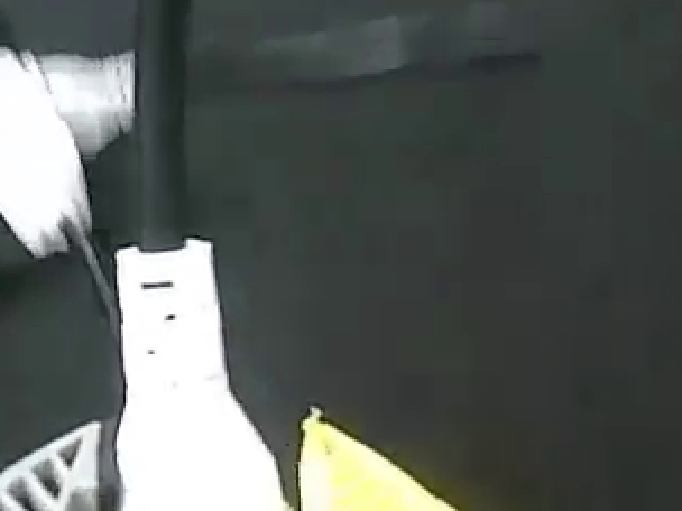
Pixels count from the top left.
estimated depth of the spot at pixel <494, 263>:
26.4 centimetres
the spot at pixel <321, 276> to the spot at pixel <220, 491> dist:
15.3 centimetres
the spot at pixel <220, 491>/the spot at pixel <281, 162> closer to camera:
The spot at pixel <220, 491>
